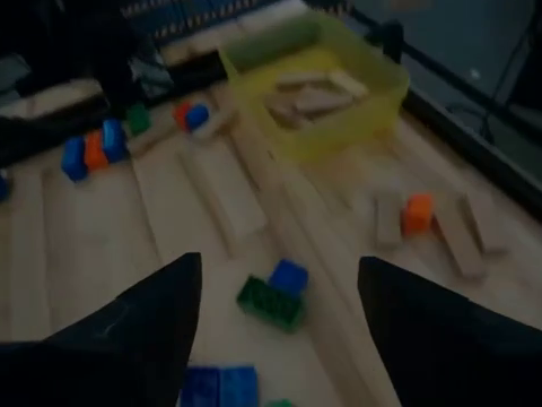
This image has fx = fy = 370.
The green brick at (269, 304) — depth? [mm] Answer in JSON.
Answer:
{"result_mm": 362}
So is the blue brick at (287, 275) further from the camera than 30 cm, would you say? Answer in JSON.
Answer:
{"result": true}
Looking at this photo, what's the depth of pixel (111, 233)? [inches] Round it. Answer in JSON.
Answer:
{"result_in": 18}
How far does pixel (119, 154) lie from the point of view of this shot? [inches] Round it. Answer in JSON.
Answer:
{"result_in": 21}
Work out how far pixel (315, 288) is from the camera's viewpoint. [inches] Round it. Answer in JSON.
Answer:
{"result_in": 15}
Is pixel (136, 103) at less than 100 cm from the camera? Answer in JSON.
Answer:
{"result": true}
